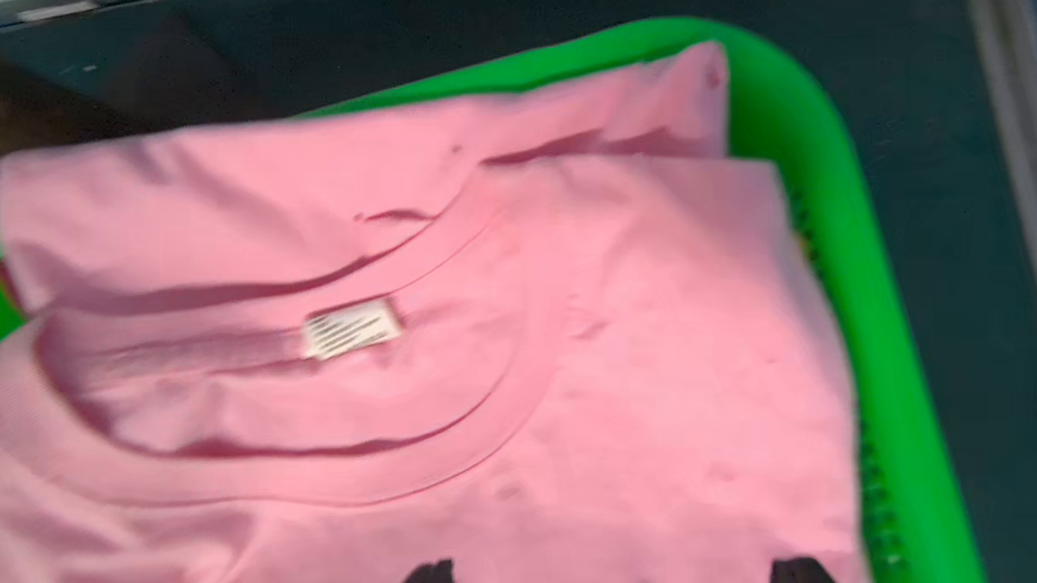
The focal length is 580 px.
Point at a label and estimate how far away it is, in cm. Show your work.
Pixel: (358, 326)
Edges: (304, 343), (394, 314)
Span in pixels = √((394 − 304)² + (343 − 314)²) = 95 px
Actual span ≈ 3.5 cm
Depth = focal length × actual span / span in pixels = 580 × 3.5 / 95 = 21.4 cm
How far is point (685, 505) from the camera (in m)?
0.20
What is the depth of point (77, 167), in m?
0.21
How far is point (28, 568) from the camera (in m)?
0.20
